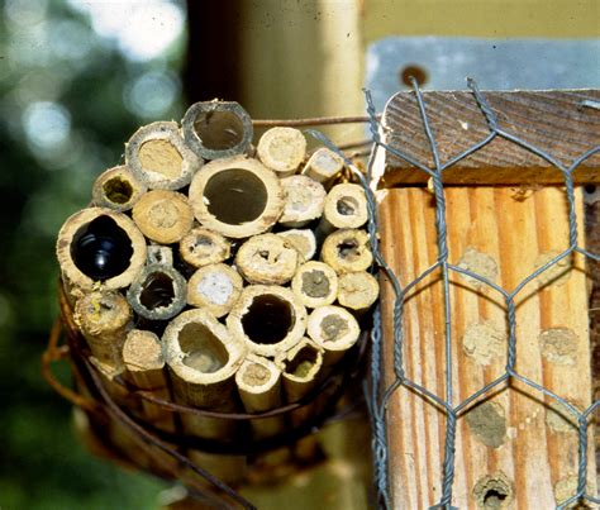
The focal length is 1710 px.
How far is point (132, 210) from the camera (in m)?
0.37
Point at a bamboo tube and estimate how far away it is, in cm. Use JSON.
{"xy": [203, 368], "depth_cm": 37.8}
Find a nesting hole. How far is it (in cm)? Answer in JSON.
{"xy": [101, 248], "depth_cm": 36.6}
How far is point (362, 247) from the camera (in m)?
0.37
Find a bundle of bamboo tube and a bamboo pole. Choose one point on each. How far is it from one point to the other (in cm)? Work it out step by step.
Bundle of bamboo tube: pixel (217, 276), depth ≈ 36.6 cm
Bamboo pole: pixel (148, 375), depth ≈ 37.1 cm
Difference across the image ≈ 2.6 cm
Depth difference = 37.1 − 36.6 = 0.5 cm
Total distance = √(difference across the image² + depth difference²) = √(2.6² + 0.5²) = 2.6 cm
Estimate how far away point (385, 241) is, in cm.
37.1
